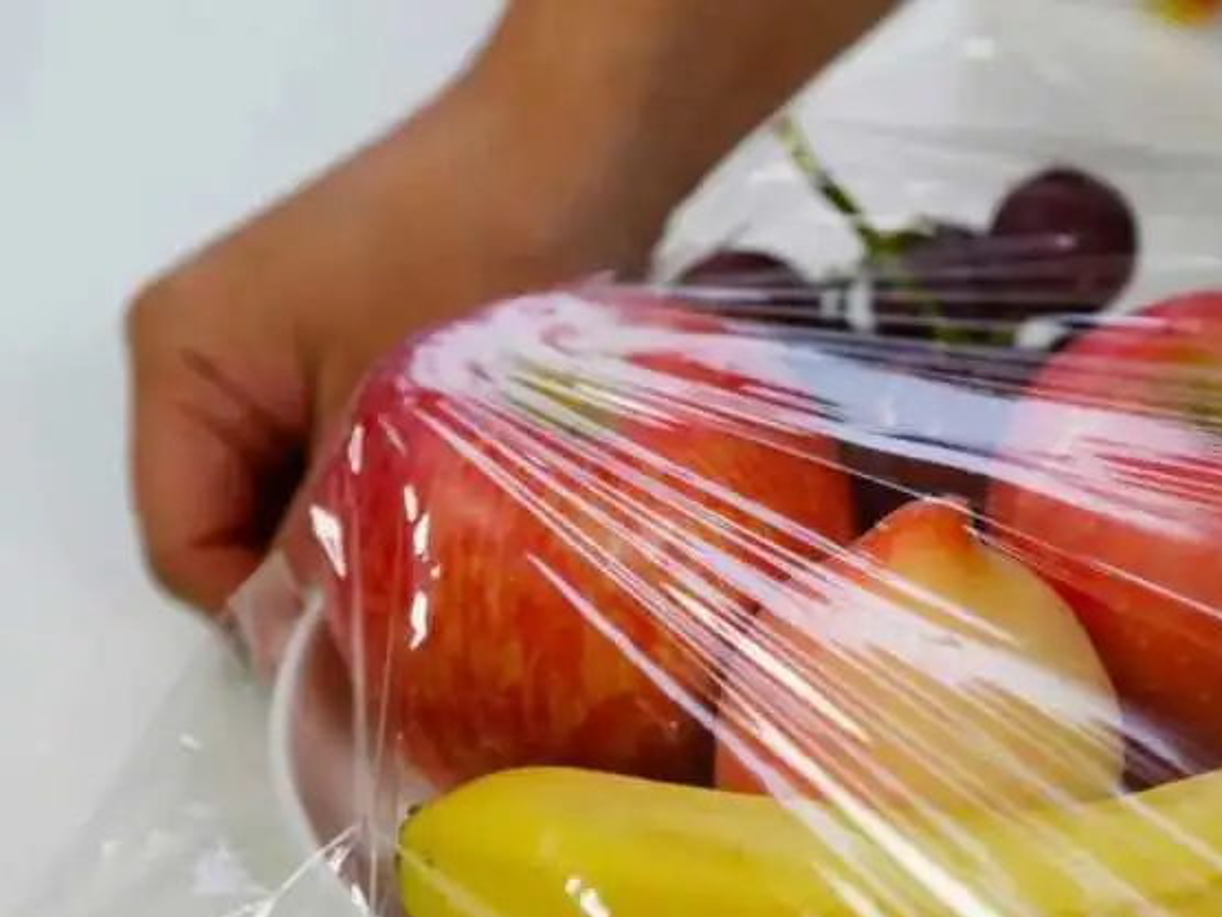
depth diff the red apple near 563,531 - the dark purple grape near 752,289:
-8.6 cm
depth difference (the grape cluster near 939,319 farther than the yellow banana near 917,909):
12.0 cm
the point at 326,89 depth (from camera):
77.5 cm
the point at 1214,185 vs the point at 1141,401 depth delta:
14.4 cm
